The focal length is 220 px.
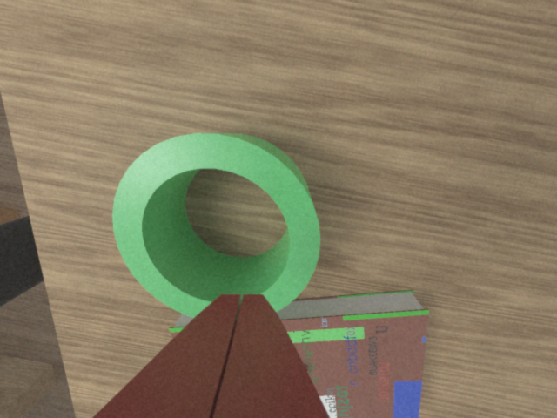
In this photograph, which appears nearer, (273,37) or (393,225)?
(273,37)

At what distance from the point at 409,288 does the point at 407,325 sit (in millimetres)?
27

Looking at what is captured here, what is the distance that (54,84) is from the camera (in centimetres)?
13.4

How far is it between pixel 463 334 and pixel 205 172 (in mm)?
245

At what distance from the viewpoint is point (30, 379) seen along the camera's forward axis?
133.4 centimetres

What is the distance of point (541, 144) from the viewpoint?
13.0 cm

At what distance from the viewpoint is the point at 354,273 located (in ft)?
0.55

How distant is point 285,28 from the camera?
0.388 ft

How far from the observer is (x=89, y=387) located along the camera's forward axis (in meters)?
0.23

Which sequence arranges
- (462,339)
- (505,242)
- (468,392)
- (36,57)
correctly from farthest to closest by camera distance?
(468,392) → (462,339) → (505,242) → (36,57)

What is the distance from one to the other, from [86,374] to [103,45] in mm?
300

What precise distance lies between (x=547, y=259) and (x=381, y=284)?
115 mm

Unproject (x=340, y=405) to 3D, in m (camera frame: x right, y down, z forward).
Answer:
(0.054, 0.170, 0.187)

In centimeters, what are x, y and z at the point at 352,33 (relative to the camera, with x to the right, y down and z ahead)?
(4.0, -9.5, 11.7)

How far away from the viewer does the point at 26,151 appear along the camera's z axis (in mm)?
149

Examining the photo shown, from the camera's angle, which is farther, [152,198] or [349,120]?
[349,120]

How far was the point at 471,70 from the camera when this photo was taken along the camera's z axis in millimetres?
120

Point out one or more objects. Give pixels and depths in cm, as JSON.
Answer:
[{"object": "book", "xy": [359, 351], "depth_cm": 16.5}]
